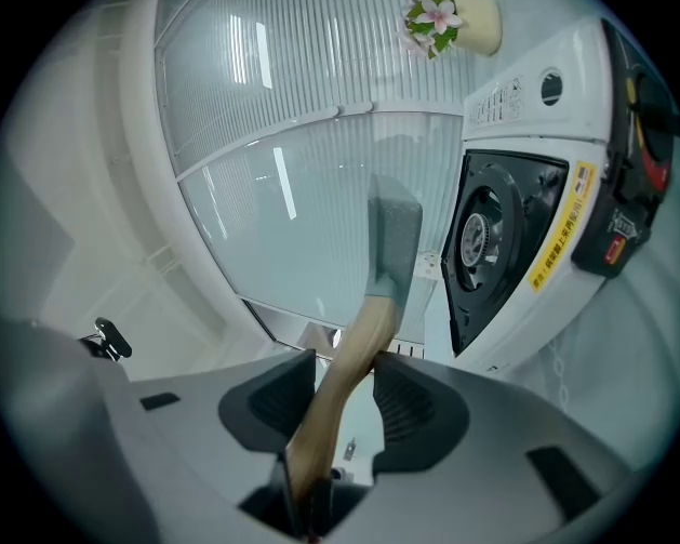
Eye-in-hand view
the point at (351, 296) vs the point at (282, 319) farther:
the point at (282, 319)
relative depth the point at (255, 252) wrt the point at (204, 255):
-28.2 centimeters
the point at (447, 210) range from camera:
45.5 centimeters
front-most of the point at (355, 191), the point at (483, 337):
the point at (483, 337)
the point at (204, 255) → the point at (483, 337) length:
174.0 centimeters
